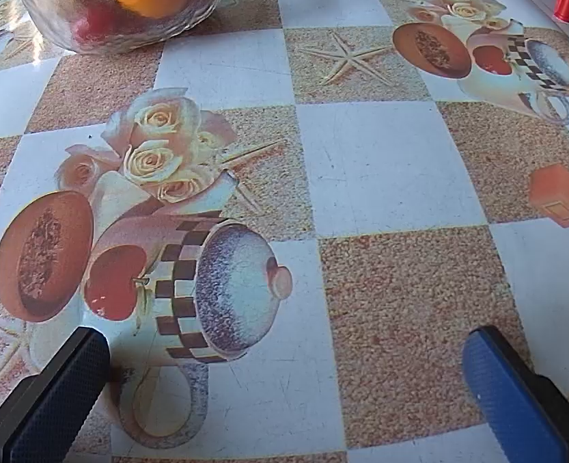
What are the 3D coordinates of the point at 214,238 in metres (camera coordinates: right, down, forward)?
(-0.023, 0.002, 0.134)

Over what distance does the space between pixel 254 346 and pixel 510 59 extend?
194mm

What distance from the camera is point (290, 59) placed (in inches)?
7.42

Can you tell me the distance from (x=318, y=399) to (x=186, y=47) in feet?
0.58

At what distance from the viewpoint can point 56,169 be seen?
152 millimetres

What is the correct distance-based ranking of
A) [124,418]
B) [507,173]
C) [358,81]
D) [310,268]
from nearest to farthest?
[124,418] → [310,268] → [507,173] → [358,81]

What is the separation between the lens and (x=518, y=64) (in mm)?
187

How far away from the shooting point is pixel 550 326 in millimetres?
114

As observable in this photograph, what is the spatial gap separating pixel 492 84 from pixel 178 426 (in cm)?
19.5

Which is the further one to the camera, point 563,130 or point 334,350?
point 563,130

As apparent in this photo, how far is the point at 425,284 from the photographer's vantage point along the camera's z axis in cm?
12.4

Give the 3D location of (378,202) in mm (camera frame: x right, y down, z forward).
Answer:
(32, -10, 142)

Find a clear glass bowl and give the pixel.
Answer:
(131, 20)

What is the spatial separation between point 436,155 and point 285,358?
96 mm

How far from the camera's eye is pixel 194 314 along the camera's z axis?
0.394ft

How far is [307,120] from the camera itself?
0.16 metres

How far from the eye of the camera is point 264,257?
0.13 meters

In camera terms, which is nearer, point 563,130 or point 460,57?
point 563,130
